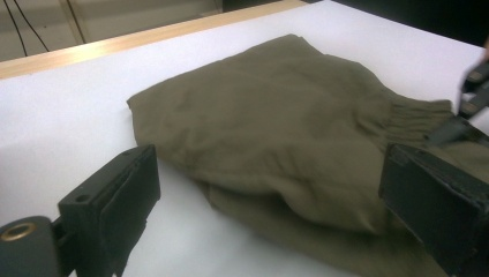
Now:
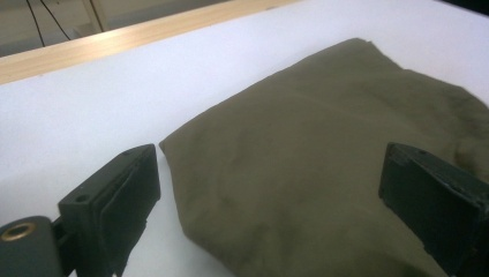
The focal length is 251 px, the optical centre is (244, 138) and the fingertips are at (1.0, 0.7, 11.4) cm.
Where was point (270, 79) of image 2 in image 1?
[219, 62]
